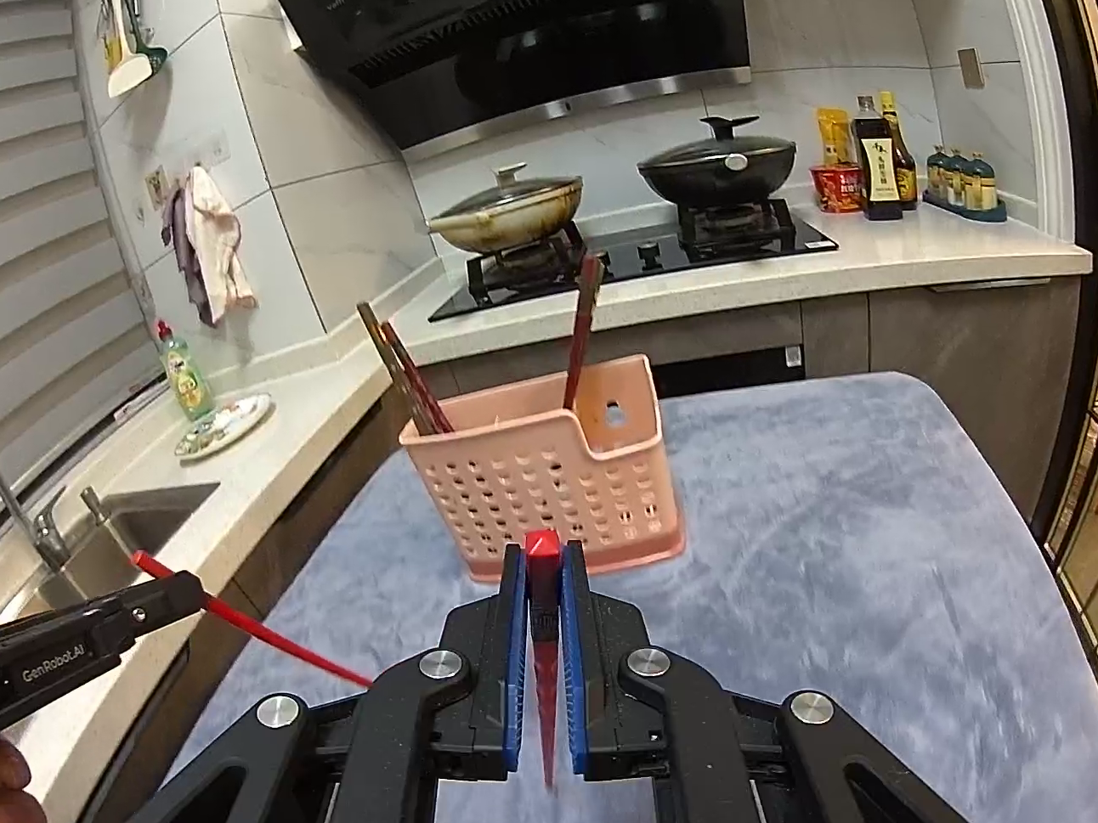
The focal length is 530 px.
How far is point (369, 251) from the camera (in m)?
1.079
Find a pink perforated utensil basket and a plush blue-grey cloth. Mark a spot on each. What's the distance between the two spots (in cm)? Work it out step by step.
Pink perforated utensil basket: at (521, 464), depth ≈ 36.5 cm
Plush blue-grey cloth: at (856, 560), depth ≈ 32.6 cm
Offset in the image plane ≈ 25.2 cm
Depth offset = 36.5 - 32.6 = 3.9 cm
Total distance = √(offset in the image plane² + depth offset²) = √(25.2² + 3.9²) = 25.5 cm
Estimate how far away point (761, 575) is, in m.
0.348
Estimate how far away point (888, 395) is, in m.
0.478
